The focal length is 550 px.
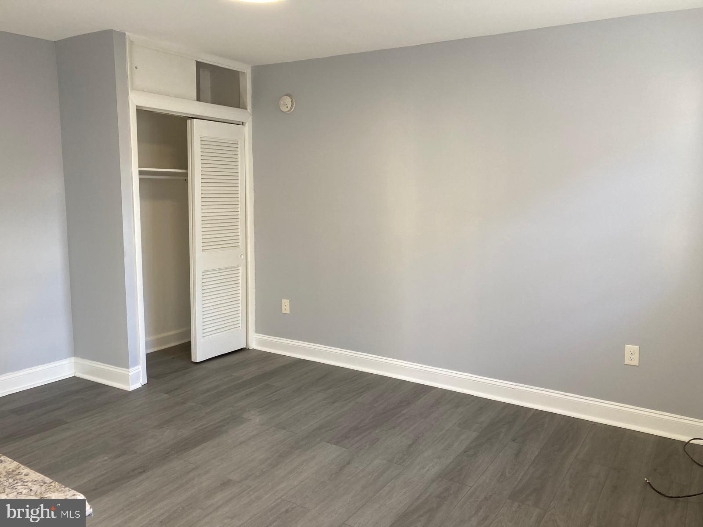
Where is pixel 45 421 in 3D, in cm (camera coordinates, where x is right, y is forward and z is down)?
(-184, 333, 95)

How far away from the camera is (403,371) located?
4.11m

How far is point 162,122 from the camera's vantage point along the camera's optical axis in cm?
462

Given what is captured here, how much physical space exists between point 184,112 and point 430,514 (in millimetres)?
3133

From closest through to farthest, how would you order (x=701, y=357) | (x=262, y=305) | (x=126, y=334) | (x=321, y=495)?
(x=321, y=495) → (x=701, y=357) → (x=126, y=334) → (x=262, y=305)

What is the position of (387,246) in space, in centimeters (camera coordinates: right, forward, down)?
(27, 408, -12)

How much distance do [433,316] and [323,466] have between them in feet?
4.84

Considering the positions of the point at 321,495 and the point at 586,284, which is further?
the point at 586,284

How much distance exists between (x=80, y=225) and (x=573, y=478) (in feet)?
11.5

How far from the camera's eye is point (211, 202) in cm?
434

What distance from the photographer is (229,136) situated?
4.43 m

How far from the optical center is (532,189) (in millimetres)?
3475

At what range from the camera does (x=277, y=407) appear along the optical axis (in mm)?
3572

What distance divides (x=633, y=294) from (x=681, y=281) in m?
0.25

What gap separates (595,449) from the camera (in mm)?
3021

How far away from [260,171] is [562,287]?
2.57 m

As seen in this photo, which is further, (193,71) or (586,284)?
(193,71)

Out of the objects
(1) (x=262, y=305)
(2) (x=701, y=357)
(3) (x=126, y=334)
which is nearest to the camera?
(2) (x=701, y=357)

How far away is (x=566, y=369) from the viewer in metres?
3.47

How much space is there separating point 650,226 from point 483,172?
1.04 metres

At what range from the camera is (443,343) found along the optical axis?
3922 millimetres

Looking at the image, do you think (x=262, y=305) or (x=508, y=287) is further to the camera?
(x=262, y=305)

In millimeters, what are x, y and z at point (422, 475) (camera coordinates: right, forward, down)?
(352, 2766, 1061)
